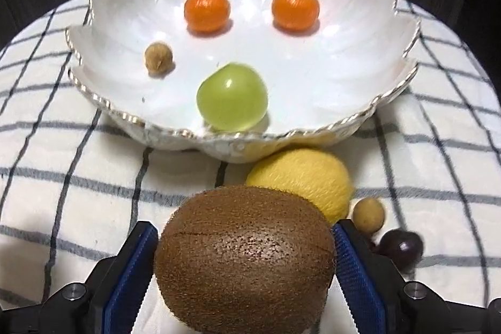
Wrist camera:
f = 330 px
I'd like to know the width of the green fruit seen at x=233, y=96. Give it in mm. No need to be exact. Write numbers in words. forty-six millimetres
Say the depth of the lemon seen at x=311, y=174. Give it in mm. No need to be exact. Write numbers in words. one hundred sixty-nine millimetres
